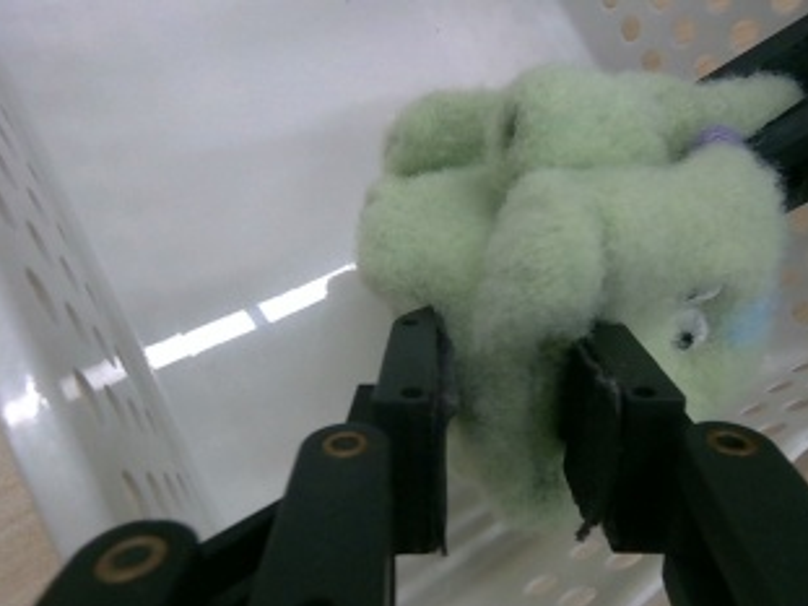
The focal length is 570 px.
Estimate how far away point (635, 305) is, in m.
0.089
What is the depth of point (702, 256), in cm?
8.7
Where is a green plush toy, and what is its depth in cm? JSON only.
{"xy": [585, 219], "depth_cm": 8.0}
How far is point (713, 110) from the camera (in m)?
0.120
